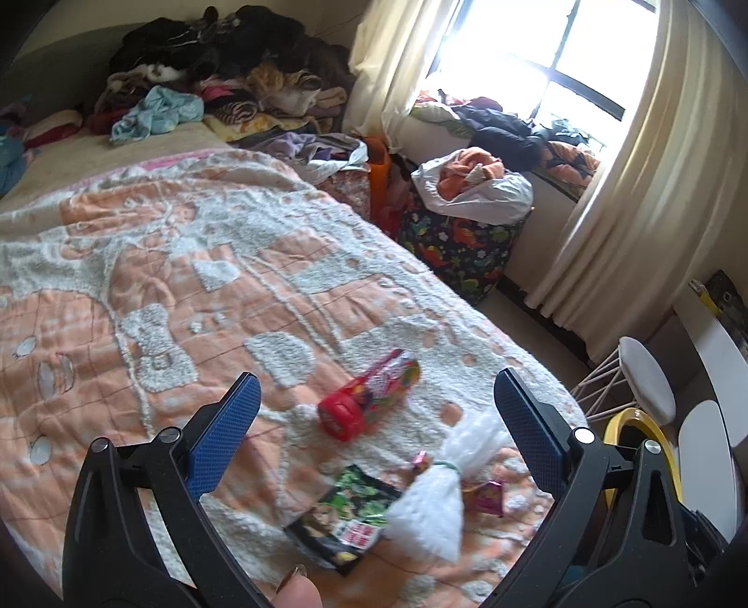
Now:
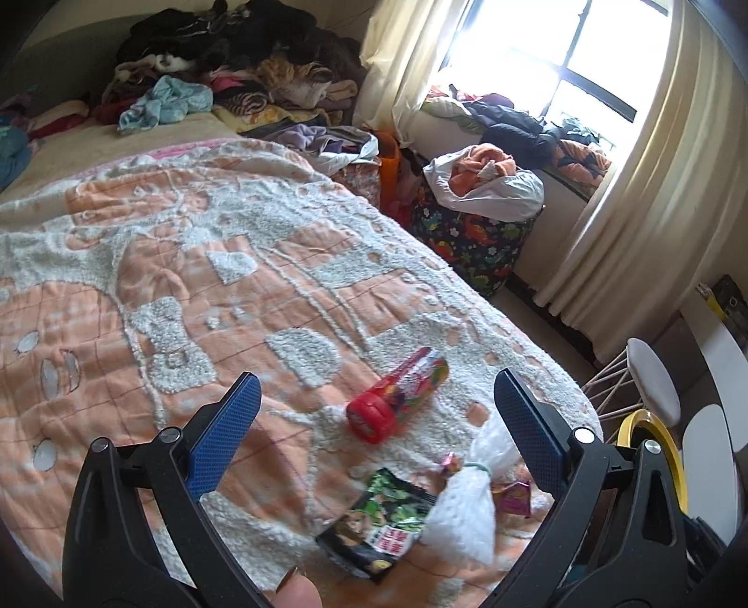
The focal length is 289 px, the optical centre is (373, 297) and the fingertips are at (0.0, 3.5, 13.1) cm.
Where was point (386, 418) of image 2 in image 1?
[354, 417]
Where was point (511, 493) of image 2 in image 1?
[483, 492]
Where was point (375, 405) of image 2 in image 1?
[343, 404]
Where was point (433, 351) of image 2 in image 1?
[406, 352]
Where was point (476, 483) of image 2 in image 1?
[441, 481]
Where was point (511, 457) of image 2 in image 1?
[481, 456]
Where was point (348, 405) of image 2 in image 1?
[319, 404]
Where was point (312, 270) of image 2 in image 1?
[292, 276]
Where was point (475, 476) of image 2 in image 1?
[442, 474]
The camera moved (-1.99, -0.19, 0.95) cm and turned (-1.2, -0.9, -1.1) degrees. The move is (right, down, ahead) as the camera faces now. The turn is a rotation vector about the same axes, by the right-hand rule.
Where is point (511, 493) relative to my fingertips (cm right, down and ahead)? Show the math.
In image 1: (483, 492)
Lens distortion: too large to triangulate
Estimated depth ~ 15.5 cm
Right of the camera ~ 10.0 cm
Down from the camera ~ 14.1 cm
Offset = (right, down, depth) - fingertips = (10.0, 14.1, 15.5) - (0.0, 3.5, 13.1) = (10.0, 10.6, 2.4) cm
Between the fingers? no
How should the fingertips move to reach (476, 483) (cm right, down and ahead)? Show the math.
In image 1: (441, 481)
Lens distortion: too large to triangulate
Estimated depth ~ 14.6 cm
Right of the camera ~ 6.5 cm
Down from the camera ~ 11.8 cm
Offset = (right, down, depth) - fingertips = (6.5, 11.8, 14.6) - (0.0, 3.5, 13.1) = (6.5, 8.3, 1.5) cm
Between the fingers? no
